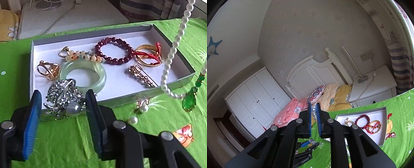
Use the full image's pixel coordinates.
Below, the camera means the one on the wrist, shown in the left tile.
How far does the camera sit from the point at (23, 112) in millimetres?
Roughly 87 mm.

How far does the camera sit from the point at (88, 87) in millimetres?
Looks like 244 mm.

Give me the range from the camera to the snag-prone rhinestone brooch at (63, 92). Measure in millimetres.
114 mm from the camera.

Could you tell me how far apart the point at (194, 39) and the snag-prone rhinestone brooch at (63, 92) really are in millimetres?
~430 mm

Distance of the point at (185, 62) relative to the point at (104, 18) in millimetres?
My estimate is 532 mm.

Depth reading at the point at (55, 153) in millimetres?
About 196 mm from the camera.

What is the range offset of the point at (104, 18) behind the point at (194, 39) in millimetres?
322 mm behind.

